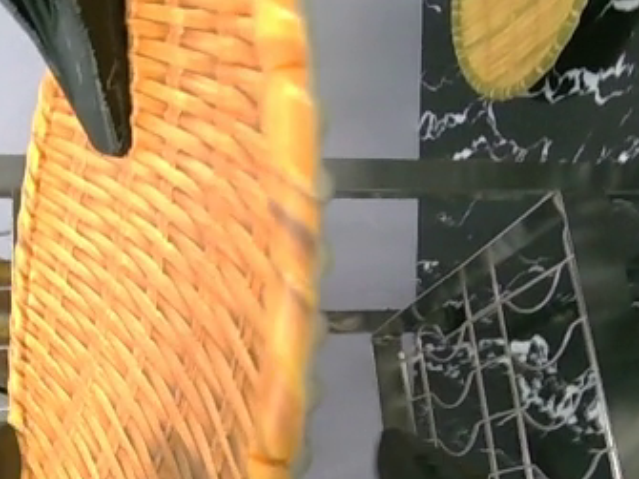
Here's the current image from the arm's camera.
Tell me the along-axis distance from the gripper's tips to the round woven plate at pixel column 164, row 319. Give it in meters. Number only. 0.025
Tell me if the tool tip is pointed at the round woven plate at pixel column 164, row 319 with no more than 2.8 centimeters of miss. yes
